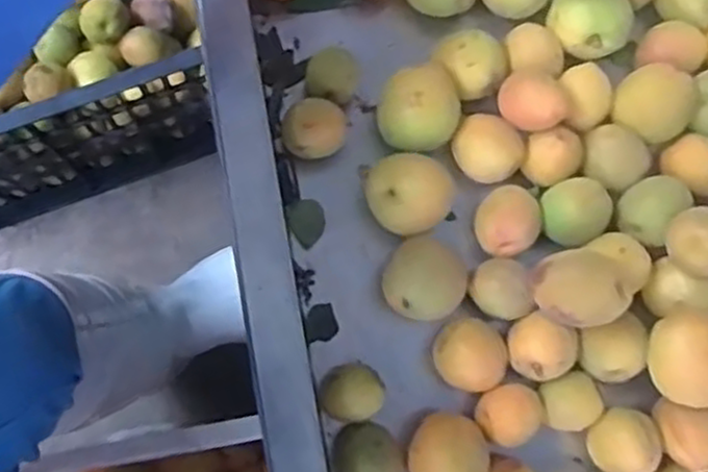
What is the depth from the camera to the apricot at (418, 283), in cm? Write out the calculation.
Edges: (380, 278), (468, 278)
Physical span parallel to the image plane ≈ 4.7 cm
Span in pixels = 468 − 380 = 88 px
Focal length ≈ 780 px
Distance from the camera = focal length × physical span ÷ span in pixels = 780 × 4.7 ÷ 88 = 41.7 cm
